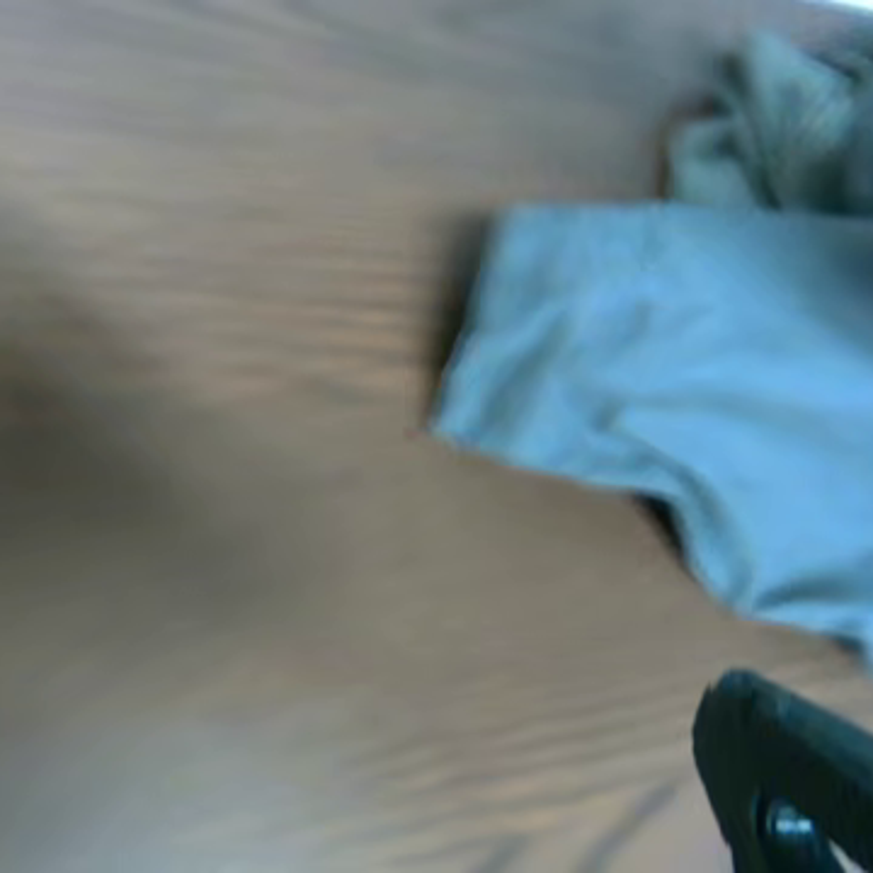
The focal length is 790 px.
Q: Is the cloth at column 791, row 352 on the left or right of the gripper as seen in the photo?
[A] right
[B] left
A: A
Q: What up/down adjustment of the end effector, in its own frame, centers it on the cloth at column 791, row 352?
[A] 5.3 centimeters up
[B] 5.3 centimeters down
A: B
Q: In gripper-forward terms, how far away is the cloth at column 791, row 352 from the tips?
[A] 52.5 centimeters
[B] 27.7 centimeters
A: B
